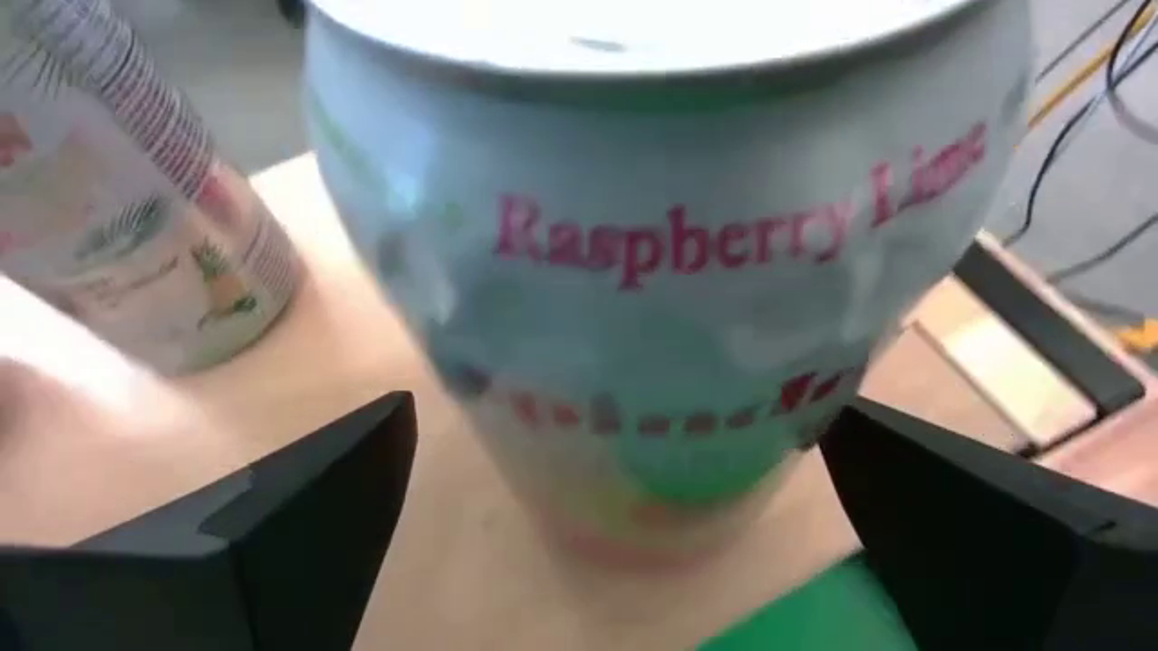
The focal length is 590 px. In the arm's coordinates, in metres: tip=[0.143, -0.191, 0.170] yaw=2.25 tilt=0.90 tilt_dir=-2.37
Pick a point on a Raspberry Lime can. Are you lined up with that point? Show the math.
Raspberry Lime can: pixel (661, 272)
Spot straight below the gripper: (634, 425)
Offset right in the picture ≈ 0.004 m
Offset up in the picture ≈ -0.011 m, after correcting for the viewing angle (in raw pixels, the point is above the landing spot)
Picture right, in the arm's axes = (cos(yaw), sin(yaw)) = (cos(2.25), sin(2.25)) = (-0.628, 0.778)
Picture up, in the arm's axes = (-sin(yaw), cos(yaw)) = (-0.778, -0.628)
Move = offset right × picture right + offset up × picture up = 0.004 × (-0.628, 0.778) + (-0.011) × (-0.778, -0.628) = (0.006, 0.010) m
New position = tip + move = (0.143, -0.191) + (0.006, 0.010) = (0.149, -0.181) m
Distance to move = √(0.006² + 0.010²) = 0.012 m
Lined up (within 0.02 m)? 0.012 < 0.02, so yes
